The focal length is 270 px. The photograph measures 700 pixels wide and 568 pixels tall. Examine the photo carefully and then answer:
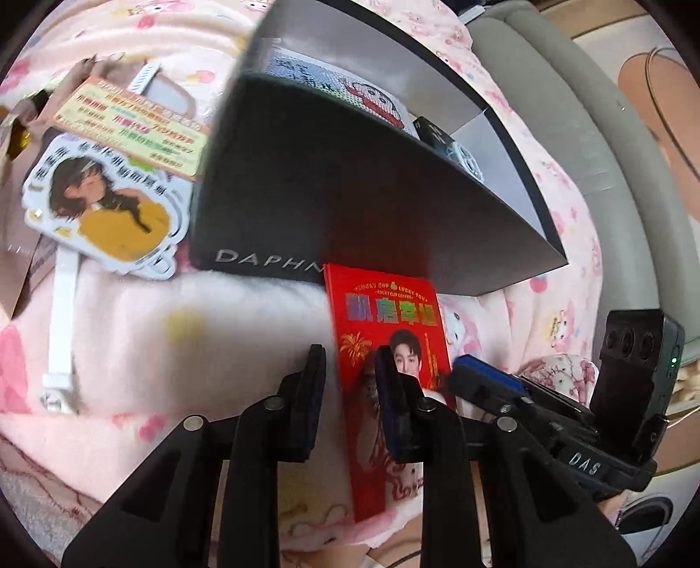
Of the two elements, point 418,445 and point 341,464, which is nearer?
point 418,445

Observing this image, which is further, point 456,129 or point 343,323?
point 456,129

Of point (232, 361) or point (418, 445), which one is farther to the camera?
point (232, 361)

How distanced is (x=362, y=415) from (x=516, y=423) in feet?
0.250

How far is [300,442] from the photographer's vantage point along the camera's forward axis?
0.213ft

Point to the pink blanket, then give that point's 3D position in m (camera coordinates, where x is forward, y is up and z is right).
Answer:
[131,327], at (0.080, -0.015, -0.085)

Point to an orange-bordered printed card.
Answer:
[134,126]

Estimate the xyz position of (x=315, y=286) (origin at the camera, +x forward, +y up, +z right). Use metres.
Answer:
(0.142, 0.001, -0.017)

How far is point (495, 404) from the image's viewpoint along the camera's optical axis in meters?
0.128

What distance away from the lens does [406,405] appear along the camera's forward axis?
3.11 inches

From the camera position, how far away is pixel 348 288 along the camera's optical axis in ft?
0.453

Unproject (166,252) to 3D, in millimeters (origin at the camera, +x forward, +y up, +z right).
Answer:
(95, 15, -77)

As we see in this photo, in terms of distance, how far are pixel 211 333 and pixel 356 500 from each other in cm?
10.9

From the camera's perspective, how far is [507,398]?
121 mm

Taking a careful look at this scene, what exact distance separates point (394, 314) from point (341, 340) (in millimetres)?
37

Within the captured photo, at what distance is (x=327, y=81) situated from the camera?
16.9 centimetres

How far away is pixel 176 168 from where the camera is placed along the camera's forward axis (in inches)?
3.98

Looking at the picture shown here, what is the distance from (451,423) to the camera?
0.066 metres

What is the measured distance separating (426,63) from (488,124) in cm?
11.1
